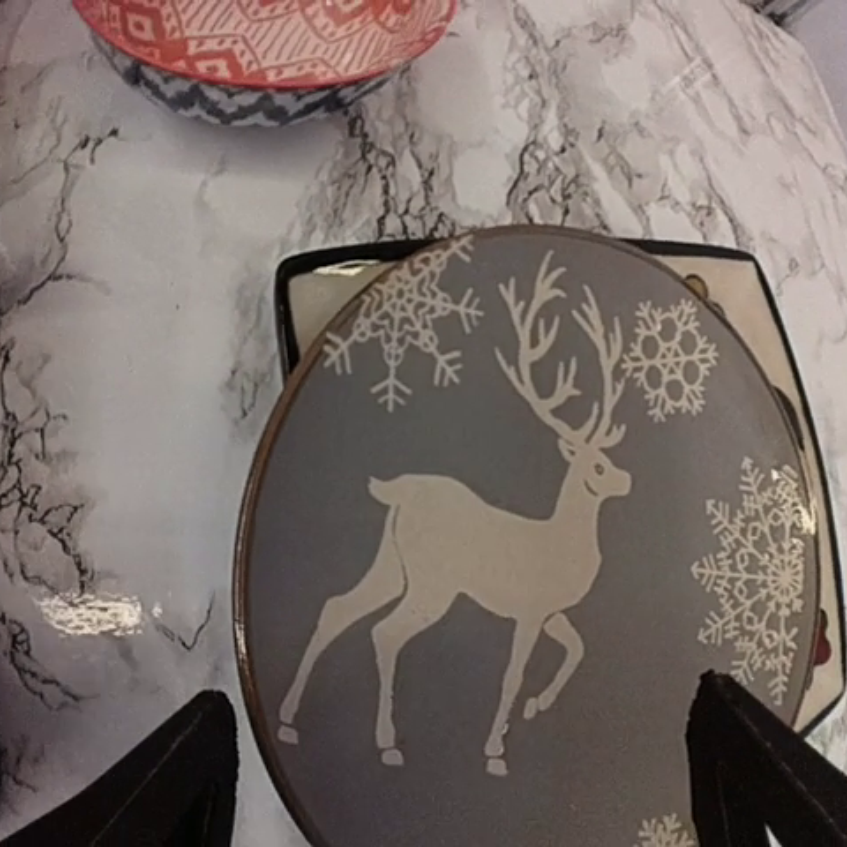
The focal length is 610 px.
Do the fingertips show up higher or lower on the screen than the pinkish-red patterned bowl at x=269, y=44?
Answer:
Lower
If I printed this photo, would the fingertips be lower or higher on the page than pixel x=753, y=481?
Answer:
Lower
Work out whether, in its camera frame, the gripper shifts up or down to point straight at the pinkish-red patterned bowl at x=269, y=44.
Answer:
Up
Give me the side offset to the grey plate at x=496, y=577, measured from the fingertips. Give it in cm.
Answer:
Right: 1.1cm
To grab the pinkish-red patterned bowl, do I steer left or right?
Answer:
Left
